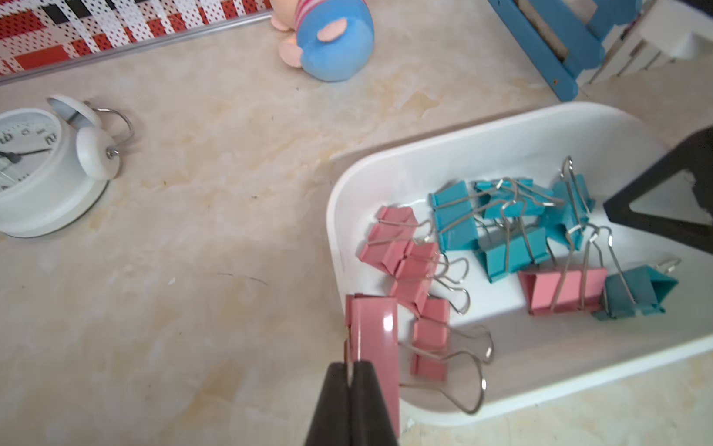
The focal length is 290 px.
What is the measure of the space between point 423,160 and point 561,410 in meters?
0.190

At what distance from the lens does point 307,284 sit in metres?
0.249

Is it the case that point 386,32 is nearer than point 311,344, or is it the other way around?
point 311,344

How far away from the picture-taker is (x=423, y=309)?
0.737 ft

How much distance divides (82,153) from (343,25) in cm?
25.8

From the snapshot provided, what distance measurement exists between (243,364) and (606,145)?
326 millimetres

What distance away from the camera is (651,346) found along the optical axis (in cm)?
16.7

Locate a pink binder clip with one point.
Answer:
(372, 336)

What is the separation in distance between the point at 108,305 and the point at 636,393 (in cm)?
41.1

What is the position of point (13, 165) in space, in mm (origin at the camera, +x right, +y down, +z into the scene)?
(-313, -49, 254)

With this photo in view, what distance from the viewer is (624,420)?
0.675 ft

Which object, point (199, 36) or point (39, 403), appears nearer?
point (39, 403)

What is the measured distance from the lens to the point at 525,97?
31.6 cm

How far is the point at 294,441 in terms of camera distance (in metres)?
0.207

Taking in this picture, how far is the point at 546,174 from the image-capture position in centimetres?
27.1

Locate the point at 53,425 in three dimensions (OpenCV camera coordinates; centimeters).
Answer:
(-22.7, 14.2, 21.5)

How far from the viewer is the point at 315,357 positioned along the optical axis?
227 millimetres
